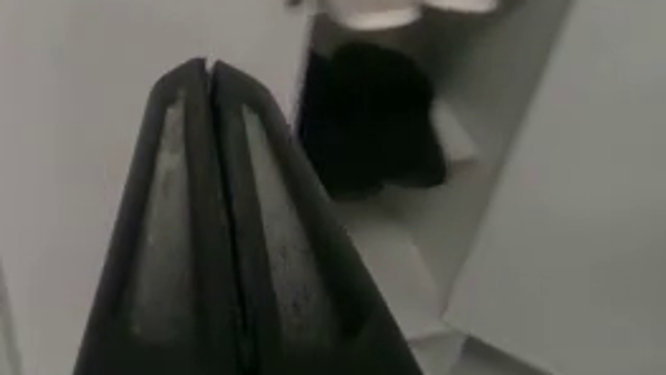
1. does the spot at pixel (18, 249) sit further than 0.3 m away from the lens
Yes.
